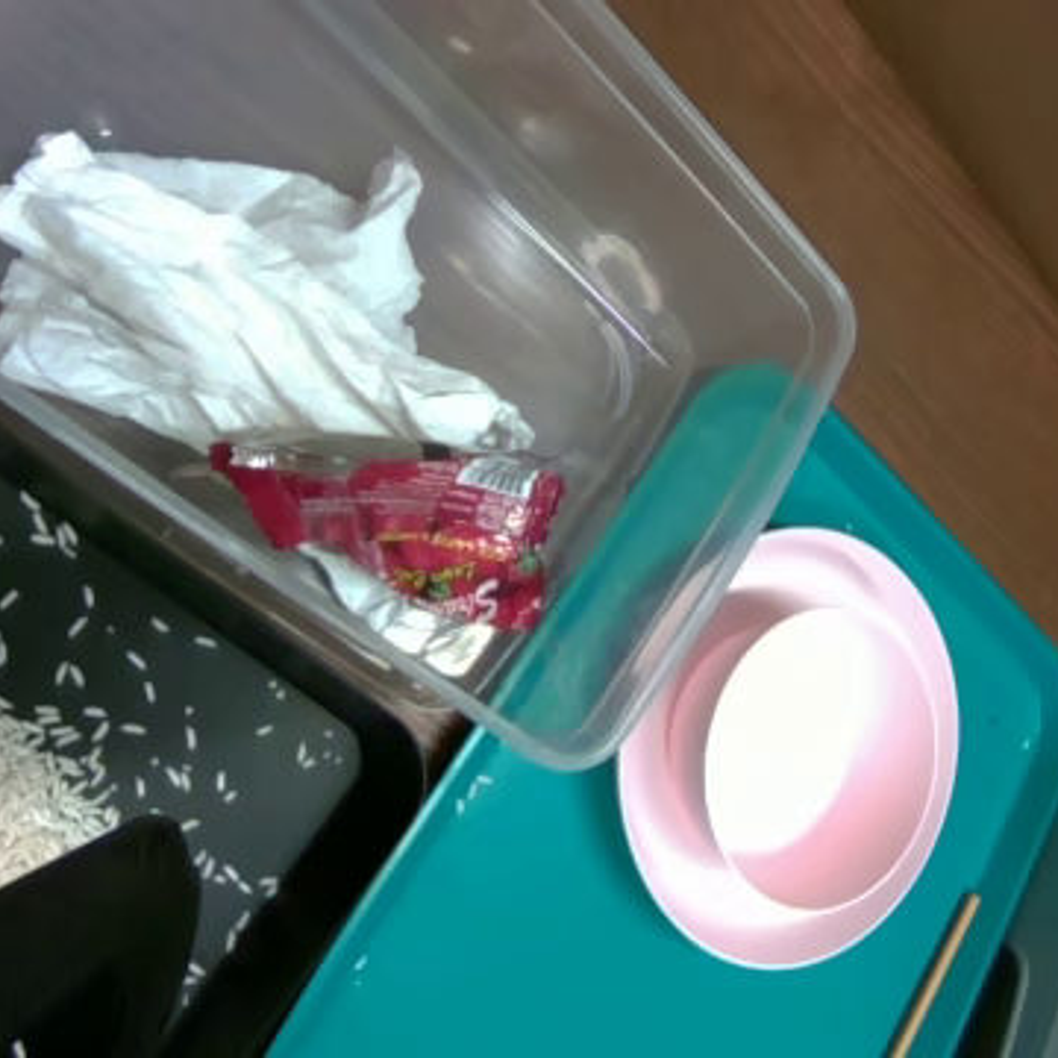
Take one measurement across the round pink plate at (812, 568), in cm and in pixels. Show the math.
Physical span ≈ 18.5 cm
Edge pixels: (689, 935), (916, 589)
Apparent span = √((916 - 689)² + (935 - 589)²) = 414 px
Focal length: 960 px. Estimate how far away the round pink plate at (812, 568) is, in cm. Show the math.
Depth = focal length × physical span / apparent span = 960 × 18.5 / 414 = 42.9 cm
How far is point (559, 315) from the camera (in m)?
0.377
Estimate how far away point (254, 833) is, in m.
0.312
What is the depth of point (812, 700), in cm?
43.4
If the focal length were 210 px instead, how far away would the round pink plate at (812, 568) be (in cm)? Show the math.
Depth = focal length × physical span / apparent span = 210 × 18.5 / 414 = 9.4 cm
